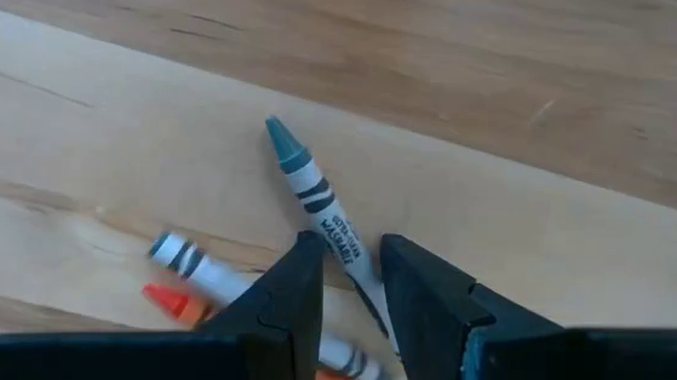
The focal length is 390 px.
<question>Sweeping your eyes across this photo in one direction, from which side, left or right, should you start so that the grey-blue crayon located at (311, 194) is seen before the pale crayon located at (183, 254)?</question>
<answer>right</answer>
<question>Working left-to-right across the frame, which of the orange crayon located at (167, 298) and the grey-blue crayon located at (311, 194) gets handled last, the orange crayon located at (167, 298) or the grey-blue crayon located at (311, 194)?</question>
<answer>the grey-blue crayon</answer>
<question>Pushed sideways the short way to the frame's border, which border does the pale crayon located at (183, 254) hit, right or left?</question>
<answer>left</answer>
